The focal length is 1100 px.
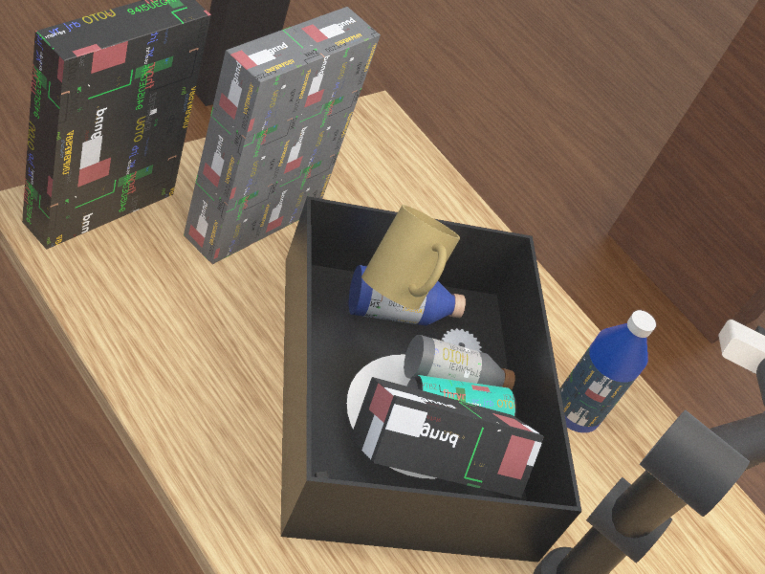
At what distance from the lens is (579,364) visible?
1.347m

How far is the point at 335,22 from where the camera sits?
1.282 m

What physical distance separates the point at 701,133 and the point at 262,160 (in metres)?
1.706

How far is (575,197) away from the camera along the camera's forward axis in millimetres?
3119

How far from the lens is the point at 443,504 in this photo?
3.737 ft

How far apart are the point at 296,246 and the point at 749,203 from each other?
1644 mm

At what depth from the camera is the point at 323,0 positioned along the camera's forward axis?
3383mm

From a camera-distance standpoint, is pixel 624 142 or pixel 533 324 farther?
pixel 624 142

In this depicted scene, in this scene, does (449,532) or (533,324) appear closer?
(449,532)

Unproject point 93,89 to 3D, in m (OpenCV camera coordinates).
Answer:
(-0.313, -0.213, 1.184)

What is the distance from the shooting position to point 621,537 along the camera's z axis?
109.0 centimetres

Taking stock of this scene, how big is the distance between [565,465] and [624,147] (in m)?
2.287

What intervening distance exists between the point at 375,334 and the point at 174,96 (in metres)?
0.384

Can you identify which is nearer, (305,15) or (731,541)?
(731,541)

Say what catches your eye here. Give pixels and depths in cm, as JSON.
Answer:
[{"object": "bottle", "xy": [453, 364], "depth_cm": 129.5}]

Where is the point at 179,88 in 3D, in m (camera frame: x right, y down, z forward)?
(-0.240, -0.234, 1.294)

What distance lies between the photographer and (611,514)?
1090mm

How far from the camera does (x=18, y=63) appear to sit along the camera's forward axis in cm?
281.6
